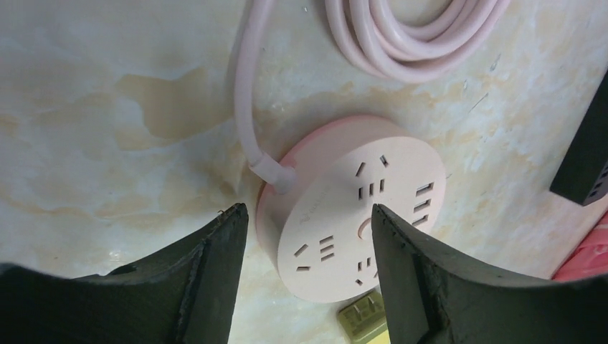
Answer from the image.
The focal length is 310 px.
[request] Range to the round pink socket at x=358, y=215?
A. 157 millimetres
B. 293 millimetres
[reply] A
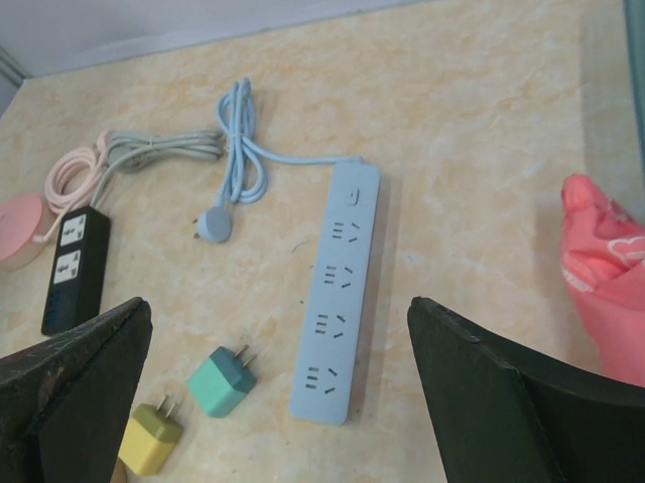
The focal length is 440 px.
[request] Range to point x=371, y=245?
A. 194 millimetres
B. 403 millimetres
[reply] B
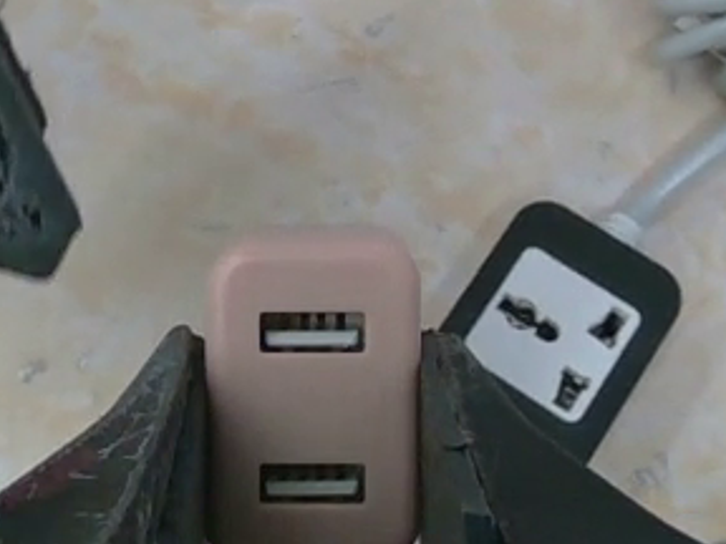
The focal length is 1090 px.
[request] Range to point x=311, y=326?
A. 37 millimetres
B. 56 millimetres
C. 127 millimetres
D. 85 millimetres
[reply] C
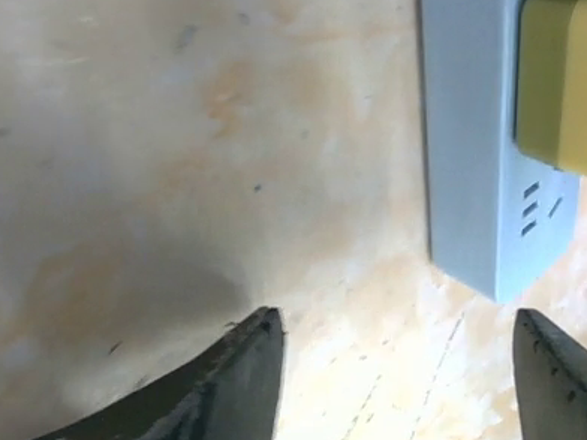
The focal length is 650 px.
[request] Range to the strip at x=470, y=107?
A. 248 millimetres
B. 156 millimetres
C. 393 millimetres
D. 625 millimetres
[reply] B
